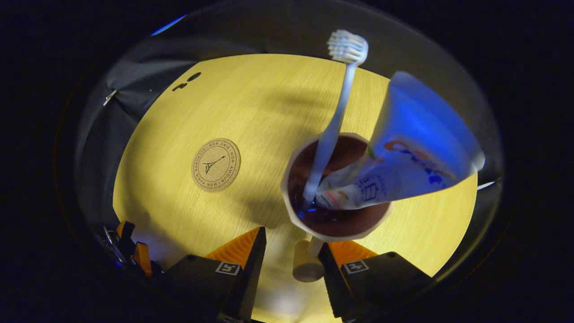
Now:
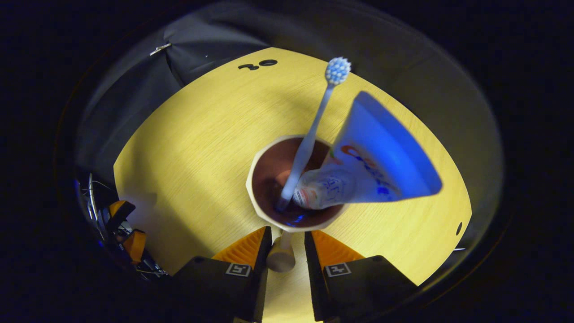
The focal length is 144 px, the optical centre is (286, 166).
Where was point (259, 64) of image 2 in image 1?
[187, 81]
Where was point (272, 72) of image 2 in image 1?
[196, 83]
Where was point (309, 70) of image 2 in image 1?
[224, 68]
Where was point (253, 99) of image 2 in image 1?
[182, 109]
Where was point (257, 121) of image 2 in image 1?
[185, 123]
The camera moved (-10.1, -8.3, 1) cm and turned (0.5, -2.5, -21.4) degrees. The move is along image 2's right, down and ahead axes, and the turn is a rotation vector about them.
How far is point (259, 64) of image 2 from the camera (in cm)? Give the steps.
Match in image 1: (187, 81)
Lens distortion: too large to triangulate
Depth ~ 31.9 cm
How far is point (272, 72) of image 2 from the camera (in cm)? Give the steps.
Match in image 1: (196, 83)
Lens distortion: too large to triangulate
Depth ~ 29.7 cm
